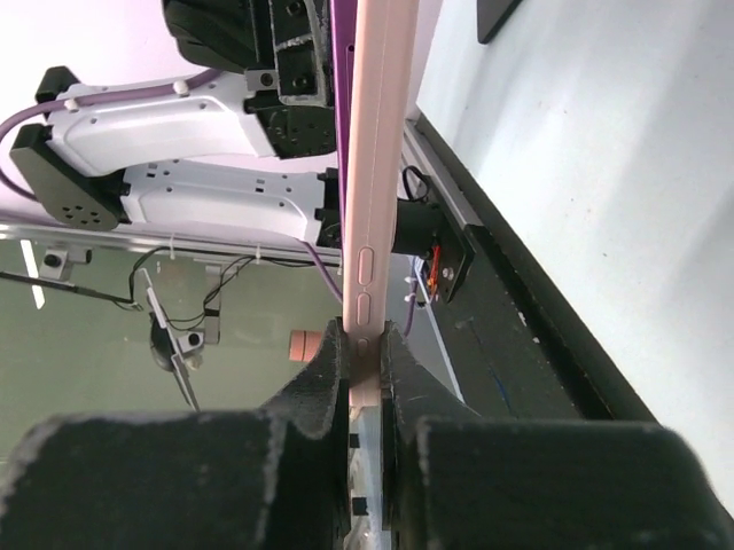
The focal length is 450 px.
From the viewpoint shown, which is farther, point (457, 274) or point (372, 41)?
point (457, 274)

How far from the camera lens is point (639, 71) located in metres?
0.261

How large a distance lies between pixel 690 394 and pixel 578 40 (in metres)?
0.251

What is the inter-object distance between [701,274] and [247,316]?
3.053 feet

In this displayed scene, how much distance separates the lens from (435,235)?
51.6cm

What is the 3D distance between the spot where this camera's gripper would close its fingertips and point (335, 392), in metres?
0.063

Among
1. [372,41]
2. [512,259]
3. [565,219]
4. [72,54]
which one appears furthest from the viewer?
[72,54]

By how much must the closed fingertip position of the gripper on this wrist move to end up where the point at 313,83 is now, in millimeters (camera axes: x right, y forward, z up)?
(-25, 50, 104)

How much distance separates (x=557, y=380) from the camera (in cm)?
30.1

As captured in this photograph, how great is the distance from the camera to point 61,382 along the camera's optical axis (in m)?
1.065

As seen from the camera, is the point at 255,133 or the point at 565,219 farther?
the point at 255,133

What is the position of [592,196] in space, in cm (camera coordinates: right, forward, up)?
(14.4, 29.0, 5.3)

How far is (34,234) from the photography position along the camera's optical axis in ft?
2.578

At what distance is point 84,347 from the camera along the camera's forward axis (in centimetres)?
102.0

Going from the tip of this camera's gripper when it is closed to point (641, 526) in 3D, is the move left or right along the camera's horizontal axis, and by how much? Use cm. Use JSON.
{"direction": "right", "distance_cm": 1.9}

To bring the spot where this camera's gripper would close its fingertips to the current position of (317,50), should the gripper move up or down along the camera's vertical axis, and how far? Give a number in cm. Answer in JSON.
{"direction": "up", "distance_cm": 11.4}

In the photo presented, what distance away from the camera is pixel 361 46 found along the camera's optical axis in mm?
95

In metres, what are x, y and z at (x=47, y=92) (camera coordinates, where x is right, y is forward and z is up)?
(-0.264, 0.361, 0.151)

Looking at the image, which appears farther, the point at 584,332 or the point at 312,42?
the point at 584,332

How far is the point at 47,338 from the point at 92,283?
0.243m

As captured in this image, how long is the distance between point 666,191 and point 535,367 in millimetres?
151

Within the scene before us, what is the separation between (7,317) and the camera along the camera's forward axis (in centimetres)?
93.9

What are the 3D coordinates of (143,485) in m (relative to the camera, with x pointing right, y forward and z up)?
(-0.016, 0.031, -0.014)

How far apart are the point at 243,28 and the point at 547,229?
0.813ft

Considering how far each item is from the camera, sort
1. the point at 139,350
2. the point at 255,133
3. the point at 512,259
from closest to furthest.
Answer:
the point at 255,133, the point at 512,259, the point at 139,350

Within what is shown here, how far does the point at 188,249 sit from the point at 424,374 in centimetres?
83.6

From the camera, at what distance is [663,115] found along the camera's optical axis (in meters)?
0.241
